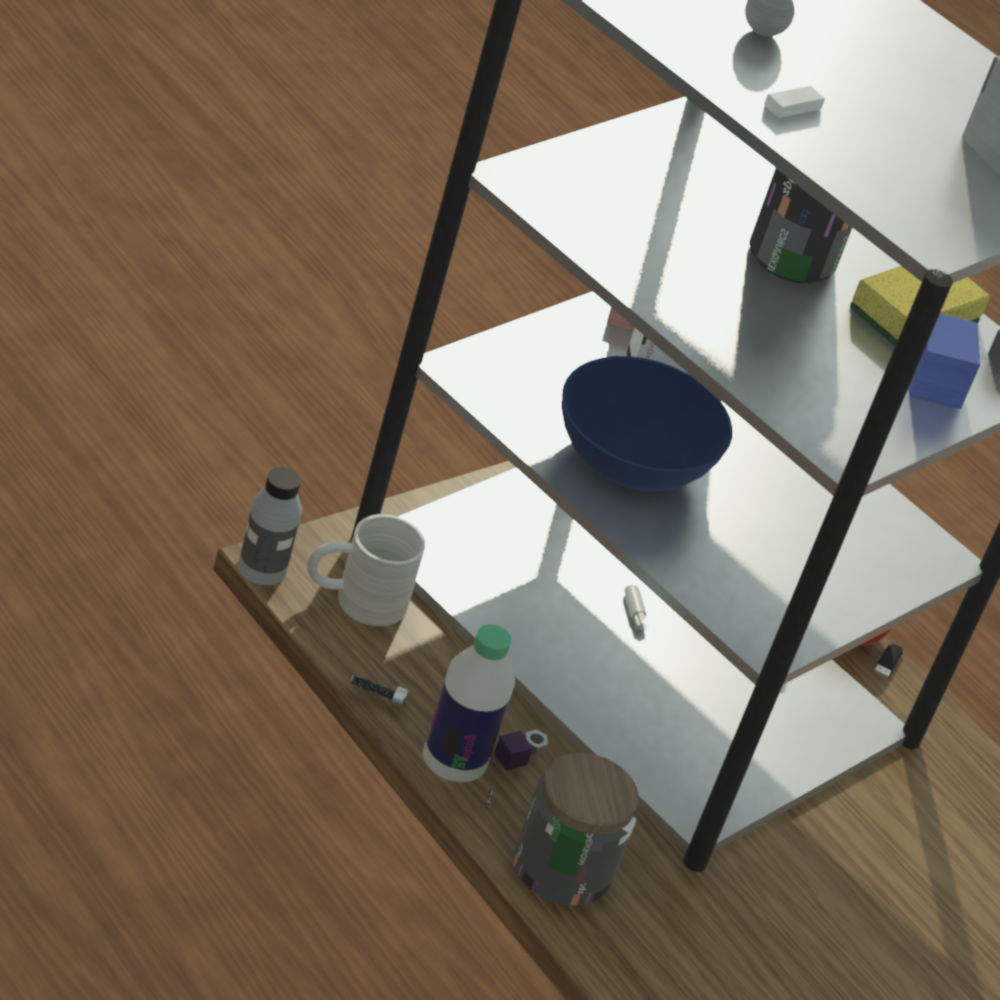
Depth reading at the bolt at pixel x=382, y=690? Report lengths in m.
2.46 m
What's the distance to the mug at pixel x=375, y=569 from the camera position? Report lengths in m.
2.50 m
Check: the bottle at pixel x=471, y=707 nearer than 1 m to camera? Return a boolean.
false
the depth at the block at pixel x=948, y=363? Report lengths in m.
2.23 m
Estimate depth: point x=234, y=537. Report lengths in m.
3.72 m
Point x=684, y=419 is how far from the camera? Report lengths in m.
2.47 m
